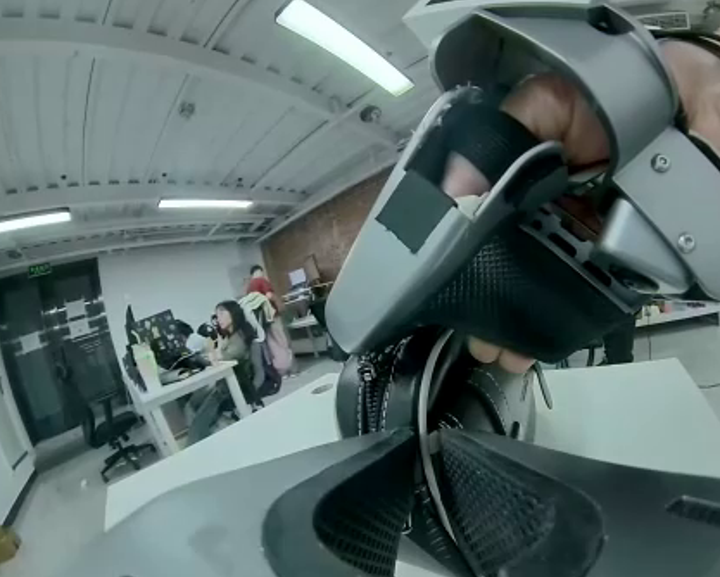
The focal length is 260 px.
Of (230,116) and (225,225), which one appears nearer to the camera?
(230,116)

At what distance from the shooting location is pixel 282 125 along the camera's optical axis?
253.4cm

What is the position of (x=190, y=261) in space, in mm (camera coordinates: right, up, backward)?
(-2778, 455, -4071)

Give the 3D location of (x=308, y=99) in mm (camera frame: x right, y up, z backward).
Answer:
(-504, 1622, -2031)

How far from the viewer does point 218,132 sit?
2339 mm

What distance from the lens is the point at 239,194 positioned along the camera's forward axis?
3.511 m

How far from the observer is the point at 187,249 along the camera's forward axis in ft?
13.397

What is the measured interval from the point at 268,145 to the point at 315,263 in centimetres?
182.0

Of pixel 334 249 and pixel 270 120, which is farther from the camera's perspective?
pixel 334 249

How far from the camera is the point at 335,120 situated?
2.462 metres

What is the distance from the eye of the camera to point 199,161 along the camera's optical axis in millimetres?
2695

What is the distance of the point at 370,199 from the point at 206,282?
2970mm

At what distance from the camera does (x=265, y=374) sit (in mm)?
1996

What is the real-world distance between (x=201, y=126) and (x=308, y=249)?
248.9 centimetres

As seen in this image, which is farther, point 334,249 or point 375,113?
point 334,249

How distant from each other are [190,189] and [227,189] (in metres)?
0.488

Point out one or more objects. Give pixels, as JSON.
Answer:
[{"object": "bag", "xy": [384, 389]}]

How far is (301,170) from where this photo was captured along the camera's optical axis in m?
3.572
